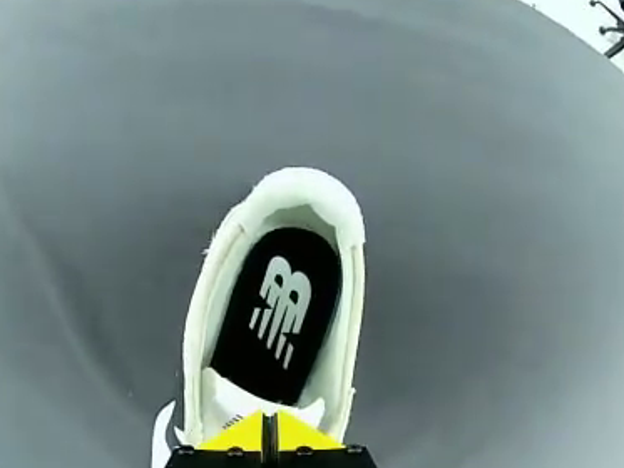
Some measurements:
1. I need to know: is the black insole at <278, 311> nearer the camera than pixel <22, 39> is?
yep
